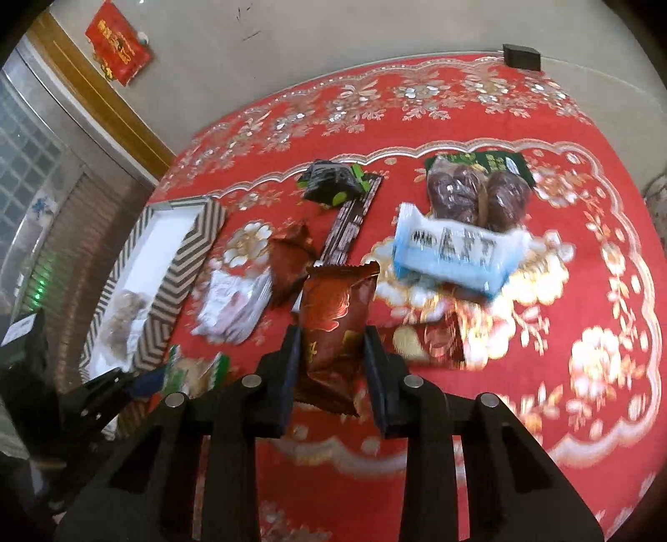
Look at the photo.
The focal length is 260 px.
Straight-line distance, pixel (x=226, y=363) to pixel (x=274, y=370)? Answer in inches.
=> ~3.8 inches
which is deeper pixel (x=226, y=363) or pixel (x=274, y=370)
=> pixel (x=226, y=363)
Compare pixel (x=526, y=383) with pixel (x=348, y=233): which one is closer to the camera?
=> pixel (x=526, y=383)
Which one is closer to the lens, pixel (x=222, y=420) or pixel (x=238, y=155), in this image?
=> pixel (x=222, y=420)
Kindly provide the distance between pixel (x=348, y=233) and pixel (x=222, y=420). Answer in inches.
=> ~6.3 inches
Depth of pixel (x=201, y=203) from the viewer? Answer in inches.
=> ~10.9 inches
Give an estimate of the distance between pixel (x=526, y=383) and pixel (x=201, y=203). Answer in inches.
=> ~13.9 inches
